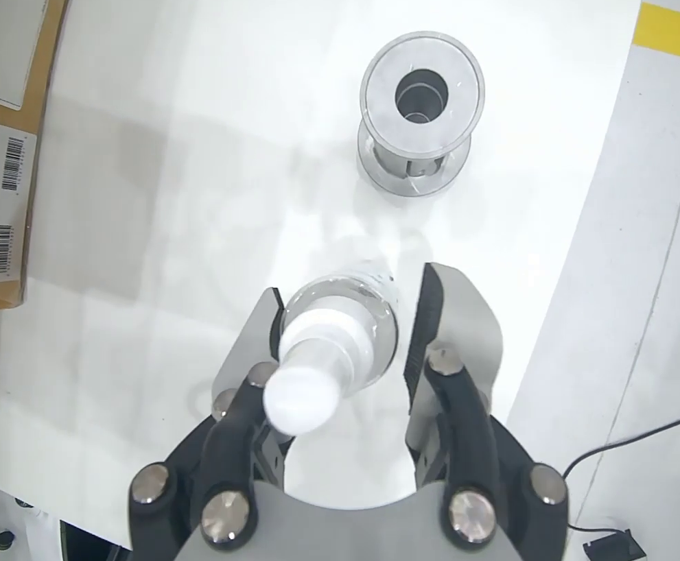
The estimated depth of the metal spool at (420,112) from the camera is 0.125 metres.
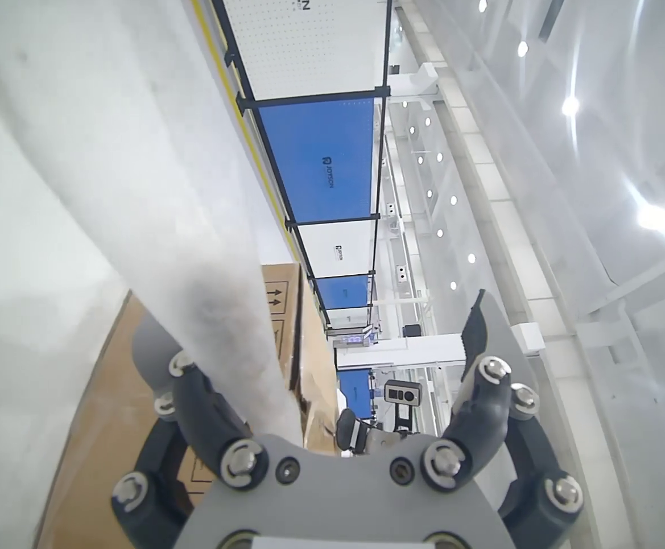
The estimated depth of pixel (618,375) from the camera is 3.977 metres.
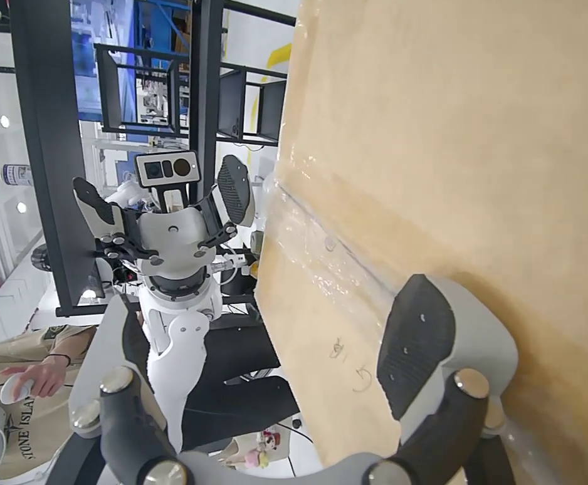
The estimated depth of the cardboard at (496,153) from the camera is 0.090 metres.
